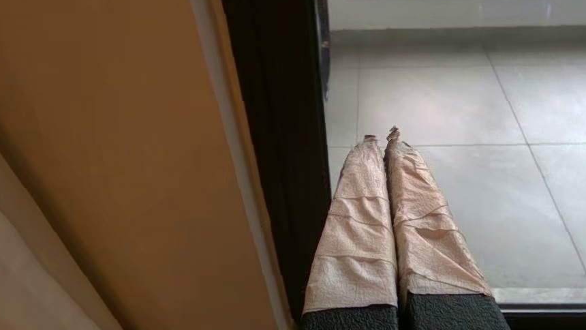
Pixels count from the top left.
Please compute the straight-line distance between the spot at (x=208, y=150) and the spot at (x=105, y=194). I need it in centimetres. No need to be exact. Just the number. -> 27
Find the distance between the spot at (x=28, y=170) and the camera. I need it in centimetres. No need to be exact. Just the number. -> 88
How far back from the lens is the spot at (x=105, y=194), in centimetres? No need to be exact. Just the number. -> 87
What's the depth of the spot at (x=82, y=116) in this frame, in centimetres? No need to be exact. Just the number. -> 75
